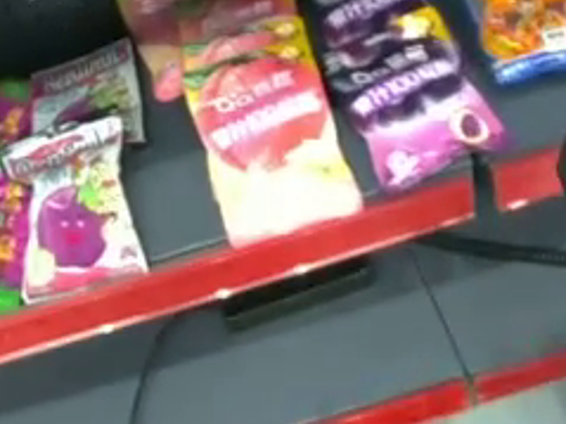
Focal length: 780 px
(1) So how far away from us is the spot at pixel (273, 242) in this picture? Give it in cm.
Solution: Approximately 64.4 cm.
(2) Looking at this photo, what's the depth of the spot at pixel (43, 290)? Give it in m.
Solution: Around 0.632 m.
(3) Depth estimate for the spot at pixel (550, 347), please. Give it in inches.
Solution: I'd estimate 38.5 in.
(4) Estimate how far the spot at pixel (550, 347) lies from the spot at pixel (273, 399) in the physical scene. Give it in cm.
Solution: approx 33.6 cm
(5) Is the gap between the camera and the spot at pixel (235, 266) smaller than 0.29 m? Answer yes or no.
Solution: No
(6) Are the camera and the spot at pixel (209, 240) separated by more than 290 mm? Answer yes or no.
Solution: Yes
